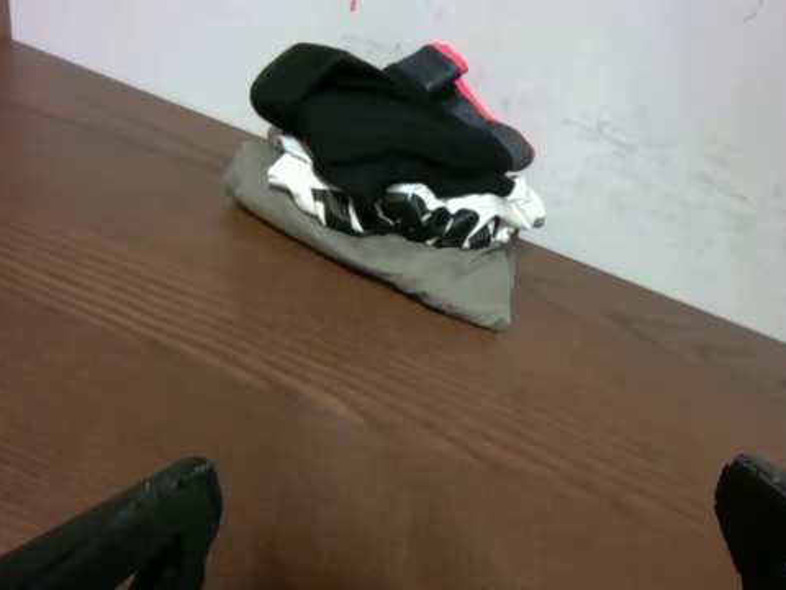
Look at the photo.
What would the black garment at [382, 136] measure tip to tip?
(A) 59 mm (B) 33 mm (C) 107 mm (D) 193 mm
-> D
